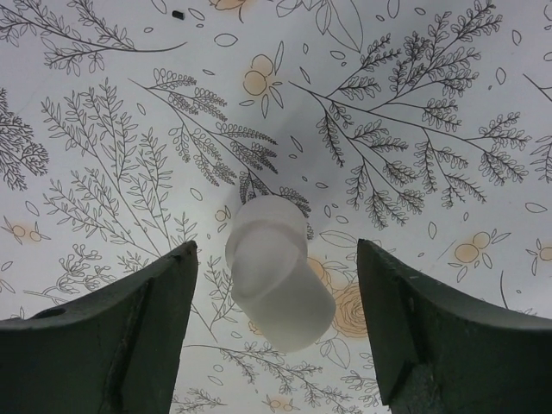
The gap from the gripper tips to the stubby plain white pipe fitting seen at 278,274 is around 2.4 centimeters.
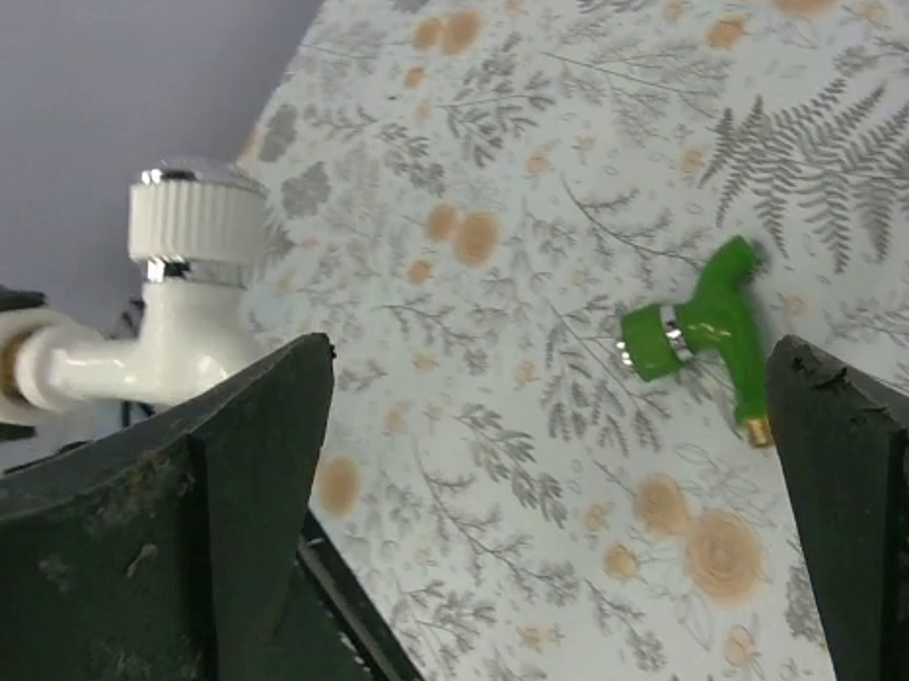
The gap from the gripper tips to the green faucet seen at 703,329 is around 24.2 centimeters.
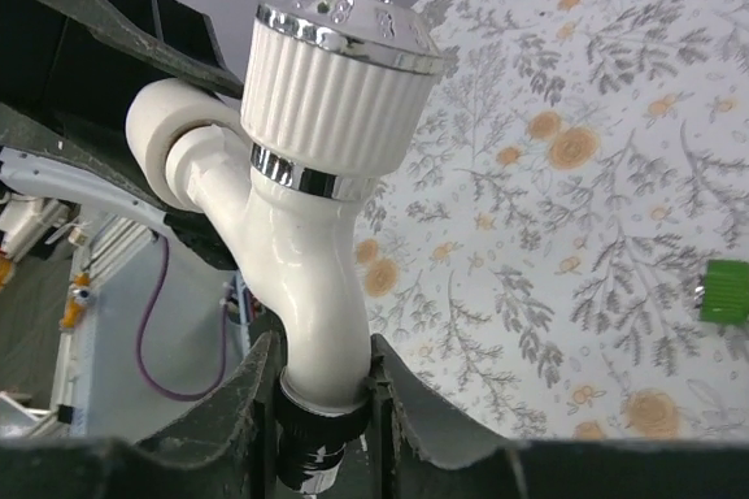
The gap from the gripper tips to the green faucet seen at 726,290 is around 25.7 centimeters.
